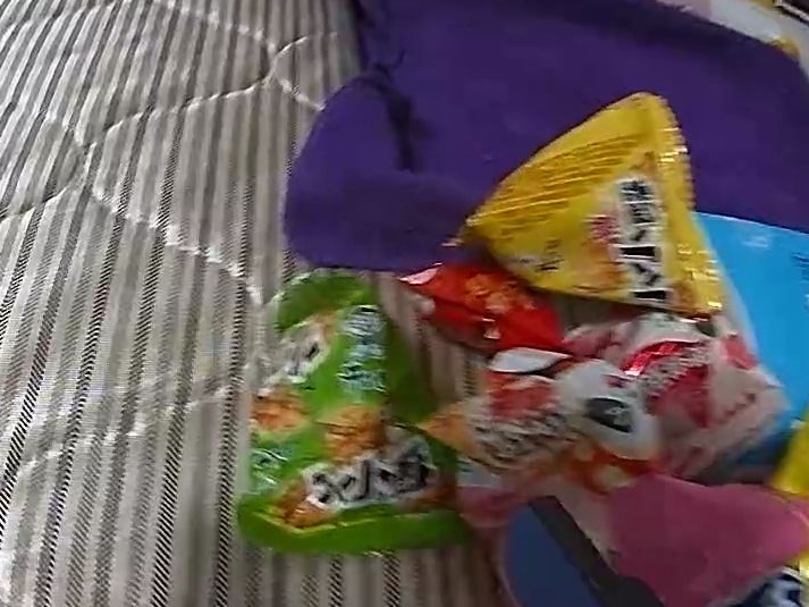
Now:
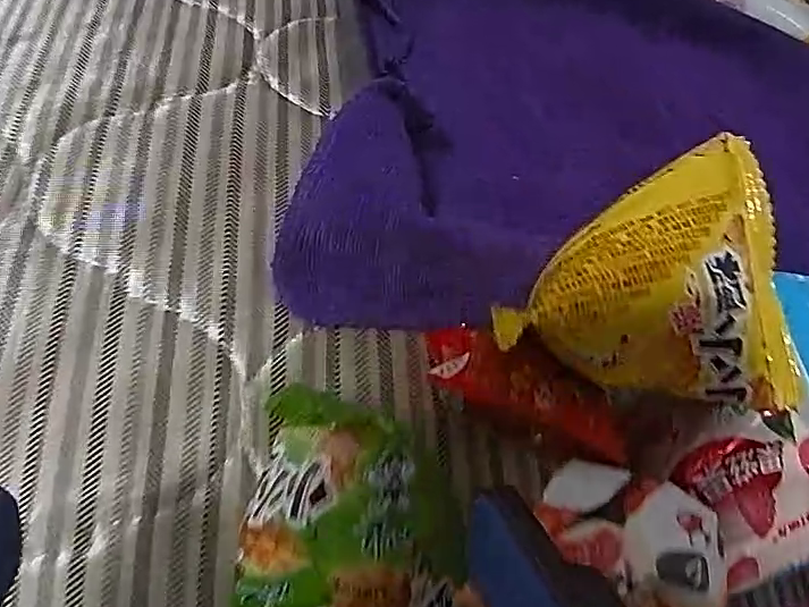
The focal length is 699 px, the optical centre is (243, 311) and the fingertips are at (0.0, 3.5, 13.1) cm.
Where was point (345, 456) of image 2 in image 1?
[330, 317]
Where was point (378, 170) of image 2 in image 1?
[362, 142]
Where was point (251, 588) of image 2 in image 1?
[263, 451]
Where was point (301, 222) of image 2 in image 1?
[300, 181]
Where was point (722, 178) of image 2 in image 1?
[634, 124]
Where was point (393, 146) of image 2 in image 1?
[376, 124]
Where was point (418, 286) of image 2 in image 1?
[396, 228]
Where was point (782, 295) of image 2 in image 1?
[705, 226]
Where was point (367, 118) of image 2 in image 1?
[354, 103]
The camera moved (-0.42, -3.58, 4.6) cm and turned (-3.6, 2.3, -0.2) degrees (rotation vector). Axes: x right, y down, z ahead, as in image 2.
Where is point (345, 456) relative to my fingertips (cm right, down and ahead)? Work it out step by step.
Match in image 1: (330, 317)
Lens distortion: small
Without the rotation = (330, 317) rotated by (3.6, -2.3, 0.2) degrees = (302, 273)
Shift in y = 273 - 456 = -183 px
Pixels from centre = 273 - 311 = -38 px
Depth = (focal length * move down - pixels from centre * move ahead) / shift = (699 * (-3.58) - (-38) * 4.6) / (-183) = (-2502.42 - (-174.8)) / (-183) = -2327.62 / (-183) = 12.7 cm
Right of the camera = (x - centre x) * depth / focal length = (345 - 243) * 12.7 / 699 = 1.9 cm
Down from the camera = (y - centre y) * depth / focal length = (456 - 311) * 12.7 / 699 = 2.6 cm
From the fingertips = (right, down, depth) - fingertips = (1.9, 2.6, 12.7) - (0.0, 3.5, 13.1) = (1.9, -0.9, -0.4) cm
Is that point where the fingertips would close? yes
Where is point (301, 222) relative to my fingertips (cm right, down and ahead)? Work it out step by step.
Match in image 1: (300, 181)
Lens distortion: small
Without the rotation = (300, 181) rotated by (3.6, -2.3, 0.2) degrees = (273, 135)
Shift in y = 135 - 222 = -87 px
Pixels from centre = 135 - 311 = -176 px
Depth = (focal length * move down - pixels from centre * move ahead) / shift = (699 * (-3.58) - (-176) * 4.6) / (-87) = (-2502.42 - (-809.6)) / (-87) = -1692.82 / (-87) = 19.5 cm
Right of the camera = (x - centre x) * depth / focal length = (301 - 243) * 19.5 / 699 = 1.6 cm
Down from the camera = (y - centre y) * depth / focal length = (222 - 311) * 19.5 / 699 = -2.5 cm
From the fingertips = (right, down, depth) - fingertips = (1.6, -2.5, 19.5) - (0.0, 3.5, 13.1) = (1.6, -6.0, 6.4) cm
Is that point where the fingertips would close? no
